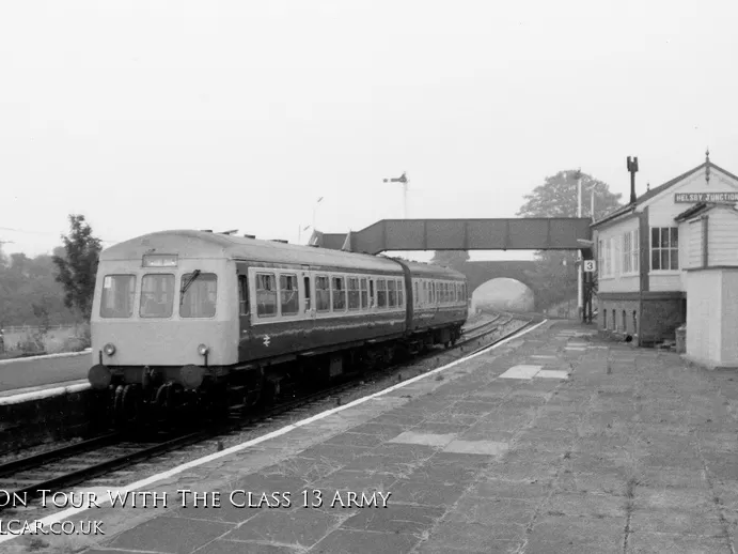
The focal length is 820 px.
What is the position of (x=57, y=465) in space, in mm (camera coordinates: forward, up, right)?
(10130, -2332, -3858)

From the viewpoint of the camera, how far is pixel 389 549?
5.80 meters

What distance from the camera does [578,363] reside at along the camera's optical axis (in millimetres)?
19734

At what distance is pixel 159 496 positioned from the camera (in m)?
7.06

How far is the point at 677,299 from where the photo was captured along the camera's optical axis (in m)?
25.4

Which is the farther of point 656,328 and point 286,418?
point 656,328

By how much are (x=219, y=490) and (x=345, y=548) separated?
1901 millimetres

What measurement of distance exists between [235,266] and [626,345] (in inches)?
660

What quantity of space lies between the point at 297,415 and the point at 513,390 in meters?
3.81

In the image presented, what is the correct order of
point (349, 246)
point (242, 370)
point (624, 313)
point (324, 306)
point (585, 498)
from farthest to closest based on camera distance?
point (349, 246)
point (624, 313)
point (324, 306)
point (242, 370)
point (585, 498)

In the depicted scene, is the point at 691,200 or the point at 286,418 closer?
the point at 286,418

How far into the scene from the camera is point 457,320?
30427mm

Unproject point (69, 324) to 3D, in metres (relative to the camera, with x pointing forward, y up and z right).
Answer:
(35.73, -2.08, -13.05)

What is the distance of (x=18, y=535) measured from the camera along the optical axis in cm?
612

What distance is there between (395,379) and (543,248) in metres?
22.5

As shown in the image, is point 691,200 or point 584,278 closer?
point 691,200

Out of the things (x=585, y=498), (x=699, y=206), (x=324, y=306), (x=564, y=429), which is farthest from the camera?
(x=699, y=206)

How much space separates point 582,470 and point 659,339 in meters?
18.5

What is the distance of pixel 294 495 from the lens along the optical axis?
7.19m

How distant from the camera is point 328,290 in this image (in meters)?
16.7

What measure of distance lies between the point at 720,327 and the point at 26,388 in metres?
14.2

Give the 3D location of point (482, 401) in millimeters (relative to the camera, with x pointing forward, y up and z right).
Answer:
(13142, -2001, 1820)

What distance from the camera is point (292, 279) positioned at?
14786 millimetres
